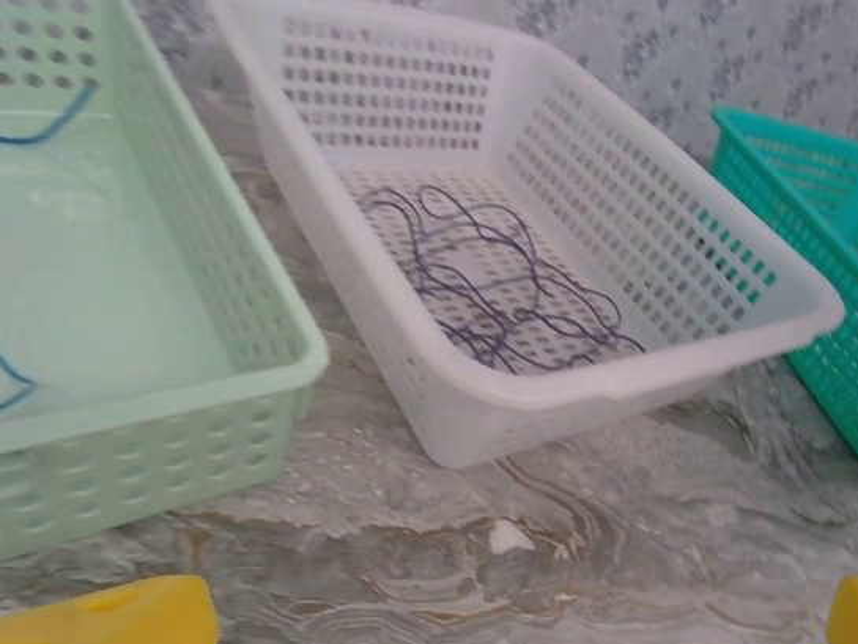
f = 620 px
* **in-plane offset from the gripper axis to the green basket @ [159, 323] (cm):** 17.9 to the left / 3.5 down
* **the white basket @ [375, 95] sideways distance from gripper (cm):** 10.0 to the left
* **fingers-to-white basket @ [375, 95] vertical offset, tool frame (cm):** 6.6 up
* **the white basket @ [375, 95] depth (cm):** 42.4
